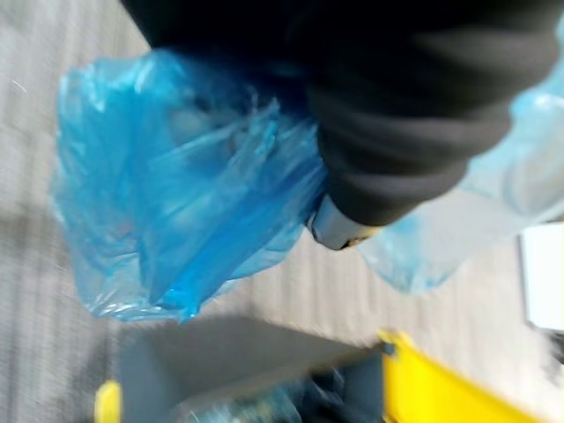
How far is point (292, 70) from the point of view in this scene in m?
0.083

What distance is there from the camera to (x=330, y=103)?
6.1 cm

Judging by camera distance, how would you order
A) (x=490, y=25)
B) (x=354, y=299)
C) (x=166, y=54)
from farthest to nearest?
(x=354, y=299) → (x=166, y=54) → (x=490, y=25)

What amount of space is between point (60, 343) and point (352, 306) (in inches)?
30.66

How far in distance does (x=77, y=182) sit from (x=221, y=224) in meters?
0.096

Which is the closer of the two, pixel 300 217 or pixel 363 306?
pixel 300 217

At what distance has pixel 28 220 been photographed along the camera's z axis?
44.7cm

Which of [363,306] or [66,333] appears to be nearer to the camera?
[66,333]

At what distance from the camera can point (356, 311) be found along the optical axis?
940mm

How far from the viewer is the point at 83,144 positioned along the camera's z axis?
12.7 centimetres

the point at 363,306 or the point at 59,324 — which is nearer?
the point at 59,324

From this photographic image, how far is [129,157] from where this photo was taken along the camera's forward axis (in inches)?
4.70

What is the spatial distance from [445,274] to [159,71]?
187mm

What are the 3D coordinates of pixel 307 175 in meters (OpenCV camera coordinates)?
(0.006, -0.016, 0.099)

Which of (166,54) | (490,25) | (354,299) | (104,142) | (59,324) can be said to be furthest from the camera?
(354,299)

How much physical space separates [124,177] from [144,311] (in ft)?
0.221

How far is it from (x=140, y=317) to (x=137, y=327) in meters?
0.466

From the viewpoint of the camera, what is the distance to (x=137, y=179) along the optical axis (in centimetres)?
12.3

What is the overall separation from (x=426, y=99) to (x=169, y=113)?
94 millimetres

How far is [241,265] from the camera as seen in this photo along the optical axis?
13.4cm

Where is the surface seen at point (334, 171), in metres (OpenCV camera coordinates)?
(0.012, -0.013, 0.071)

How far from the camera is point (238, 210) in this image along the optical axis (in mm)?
114

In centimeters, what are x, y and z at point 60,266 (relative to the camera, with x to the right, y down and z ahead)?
(-39.8, 8.2, 46.4)
